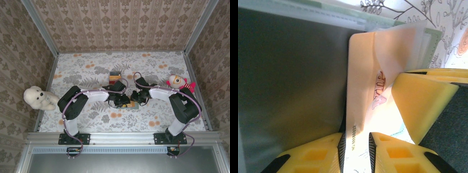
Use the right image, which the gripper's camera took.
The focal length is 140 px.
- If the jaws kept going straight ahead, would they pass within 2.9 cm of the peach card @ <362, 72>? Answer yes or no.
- No.
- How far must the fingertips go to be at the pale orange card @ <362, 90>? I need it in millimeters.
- 34 mm away.
